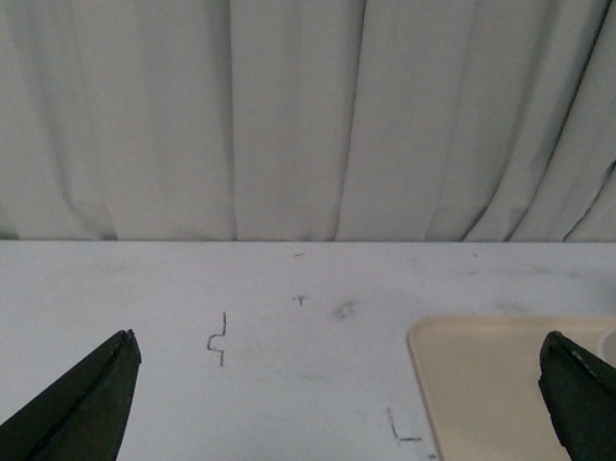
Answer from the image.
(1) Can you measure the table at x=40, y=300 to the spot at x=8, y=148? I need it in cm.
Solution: That's roughly 15.6 cm.
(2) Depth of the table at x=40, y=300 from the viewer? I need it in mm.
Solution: Around 483 mm.
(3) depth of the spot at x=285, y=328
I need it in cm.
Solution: Its depth is about 46.7 cm.
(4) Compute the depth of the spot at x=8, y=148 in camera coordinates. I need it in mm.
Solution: Its depth is about 478 mm.
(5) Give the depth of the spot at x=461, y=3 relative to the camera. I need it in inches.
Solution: Estimated at 16.7 in.
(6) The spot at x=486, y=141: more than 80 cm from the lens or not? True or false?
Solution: false
